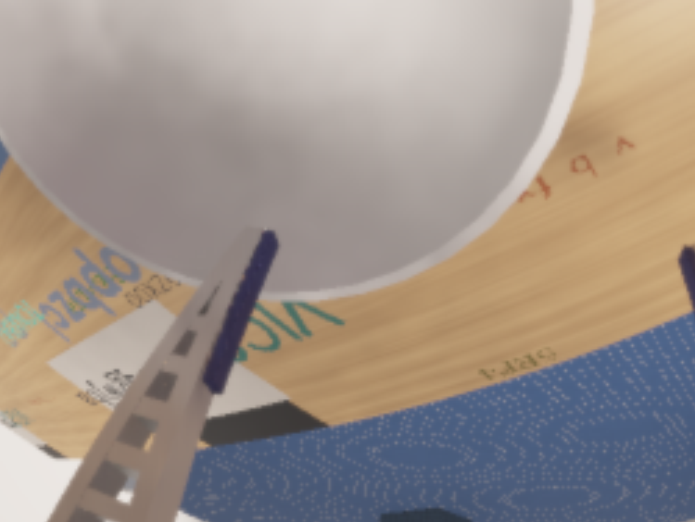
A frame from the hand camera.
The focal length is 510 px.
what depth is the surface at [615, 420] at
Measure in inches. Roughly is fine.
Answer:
I'd say 71 inches.
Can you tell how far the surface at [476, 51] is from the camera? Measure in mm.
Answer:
Its depth is about 81 millimetres.
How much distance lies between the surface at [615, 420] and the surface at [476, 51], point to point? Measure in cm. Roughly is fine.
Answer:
Roughly 214 centimetres in a straight line.
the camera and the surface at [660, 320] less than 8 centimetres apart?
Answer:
Nope
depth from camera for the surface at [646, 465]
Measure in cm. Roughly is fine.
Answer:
Approximately 217 centimetres.
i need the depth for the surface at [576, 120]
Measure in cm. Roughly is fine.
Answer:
Around 10 centimetres.
